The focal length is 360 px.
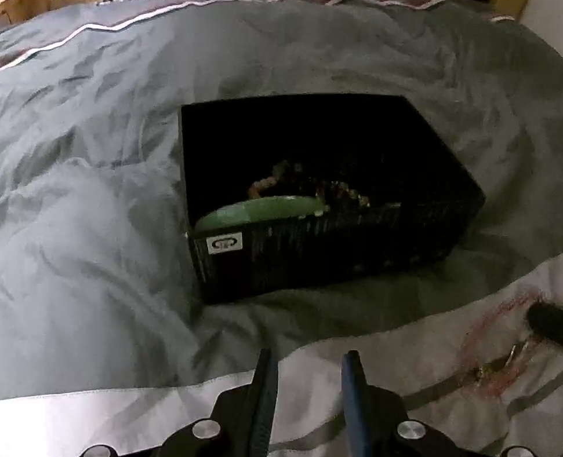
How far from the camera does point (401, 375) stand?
182 mm

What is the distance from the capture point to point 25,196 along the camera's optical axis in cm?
21.7

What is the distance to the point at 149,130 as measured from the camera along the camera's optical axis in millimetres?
272

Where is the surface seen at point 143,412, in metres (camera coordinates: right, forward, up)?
(-0.070, 0.149, -0.087)

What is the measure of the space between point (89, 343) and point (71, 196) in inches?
4.19

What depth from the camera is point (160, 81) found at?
12.24 inches

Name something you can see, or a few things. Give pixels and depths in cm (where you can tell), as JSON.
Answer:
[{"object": "small gold chain", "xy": [505, 361]}, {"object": "black box", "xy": [345, 247], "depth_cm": 19.1}, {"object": "green bangle", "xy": [257, 213]}, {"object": "bracelet", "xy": [475, 340]}]

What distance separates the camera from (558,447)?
14.7cm

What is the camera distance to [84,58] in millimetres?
353

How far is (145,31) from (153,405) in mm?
450

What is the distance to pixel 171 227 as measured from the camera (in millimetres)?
215

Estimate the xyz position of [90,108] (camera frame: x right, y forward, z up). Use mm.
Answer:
(-170, 274, 112)

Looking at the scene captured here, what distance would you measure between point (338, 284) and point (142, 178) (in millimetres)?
154

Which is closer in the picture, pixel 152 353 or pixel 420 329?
pixel 152 353

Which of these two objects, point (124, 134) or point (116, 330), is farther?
point (124, 134)

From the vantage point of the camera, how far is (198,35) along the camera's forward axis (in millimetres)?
393

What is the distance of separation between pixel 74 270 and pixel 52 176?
0.091m

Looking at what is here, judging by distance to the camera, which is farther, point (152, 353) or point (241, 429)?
point (152, 353)
